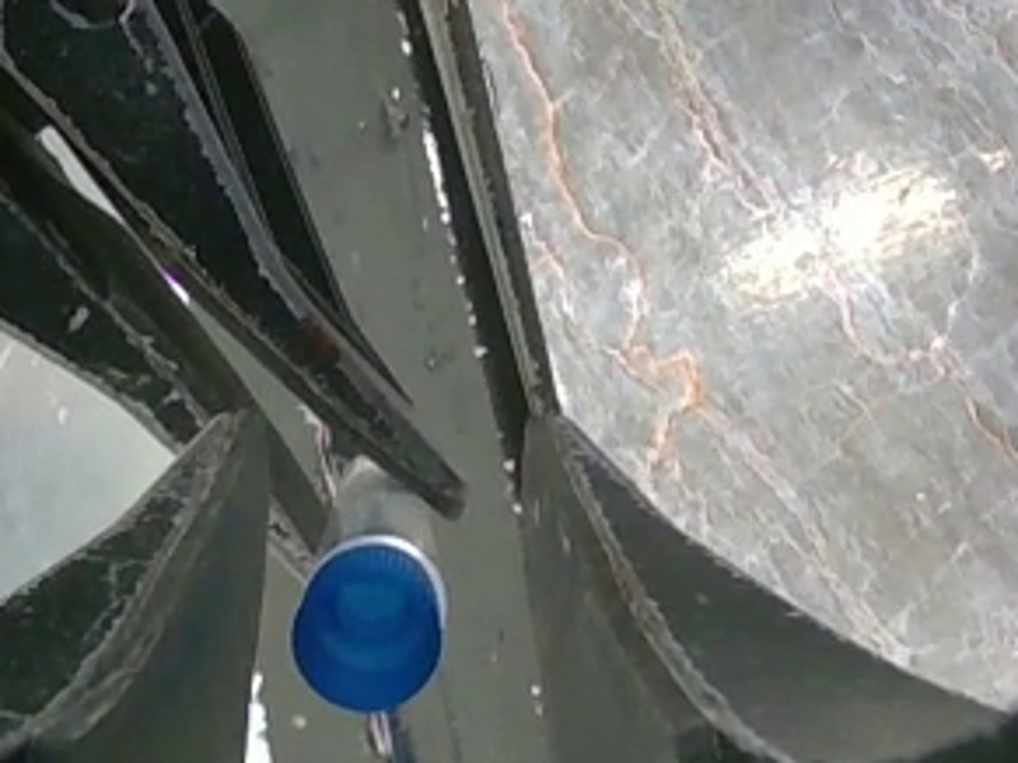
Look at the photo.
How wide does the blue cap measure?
13 mm
